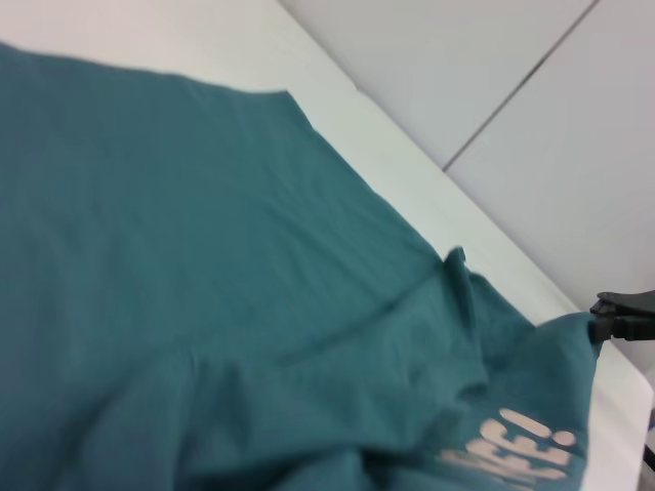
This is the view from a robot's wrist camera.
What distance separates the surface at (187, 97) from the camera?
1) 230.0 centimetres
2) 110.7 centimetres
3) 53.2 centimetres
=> 3
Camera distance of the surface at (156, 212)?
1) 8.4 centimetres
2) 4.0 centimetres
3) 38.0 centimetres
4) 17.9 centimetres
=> 3
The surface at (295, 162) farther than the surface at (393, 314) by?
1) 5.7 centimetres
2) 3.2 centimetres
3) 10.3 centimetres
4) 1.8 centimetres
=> 3
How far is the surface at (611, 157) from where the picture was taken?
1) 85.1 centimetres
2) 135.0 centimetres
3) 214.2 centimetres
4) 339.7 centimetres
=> 1
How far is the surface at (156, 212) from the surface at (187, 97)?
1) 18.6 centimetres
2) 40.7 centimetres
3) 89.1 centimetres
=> 1
